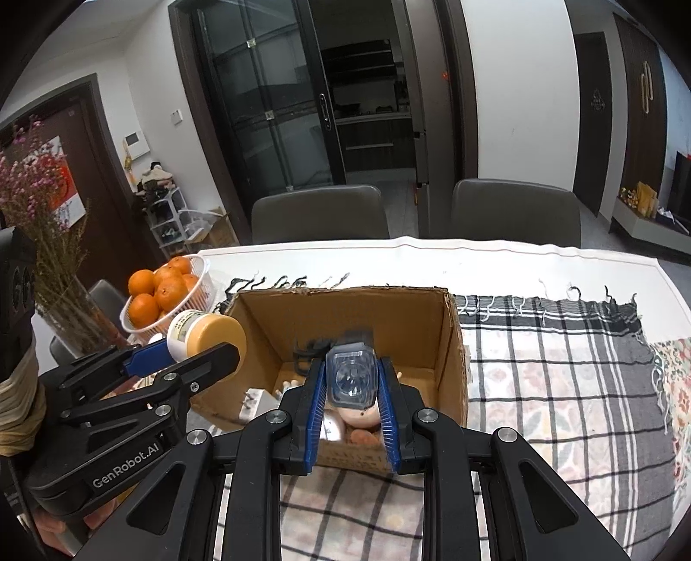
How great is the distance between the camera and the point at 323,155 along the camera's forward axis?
4.409 ft

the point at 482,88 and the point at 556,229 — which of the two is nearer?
the point at 556,229

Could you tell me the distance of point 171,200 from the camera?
139.0cm

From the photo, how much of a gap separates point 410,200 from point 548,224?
6.537 ft

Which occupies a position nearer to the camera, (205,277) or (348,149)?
(205,277)

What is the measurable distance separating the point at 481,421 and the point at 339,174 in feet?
4.65

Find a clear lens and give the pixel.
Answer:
(349, 376)

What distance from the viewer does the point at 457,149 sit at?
1200mm

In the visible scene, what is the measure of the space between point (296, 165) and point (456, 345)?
152.4 centimetres

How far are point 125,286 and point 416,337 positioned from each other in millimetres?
1941

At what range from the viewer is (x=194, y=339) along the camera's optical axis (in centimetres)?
12.9

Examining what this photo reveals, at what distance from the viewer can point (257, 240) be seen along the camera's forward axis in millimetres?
691

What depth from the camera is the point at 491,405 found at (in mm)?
279

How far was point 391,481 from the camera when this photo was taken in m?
0.24

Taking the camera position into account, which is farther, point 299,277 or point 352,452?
point 299,277

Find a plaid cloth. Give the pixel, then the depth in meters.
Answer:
[562,389], 0.261 meters

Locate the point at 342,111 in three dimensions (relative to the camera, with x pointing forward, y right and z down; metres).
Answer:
(2.749, -0.084, -2.337)

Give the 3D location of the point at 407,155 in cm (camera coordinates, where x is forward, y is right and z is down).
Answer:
(282.6, 69.2, -170.4)

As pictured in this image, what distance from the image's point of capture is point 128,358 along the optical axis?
122 mm
